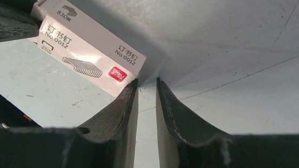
Taking its longest dimension, the little box at (88, 55) measures about 6.1 cm.
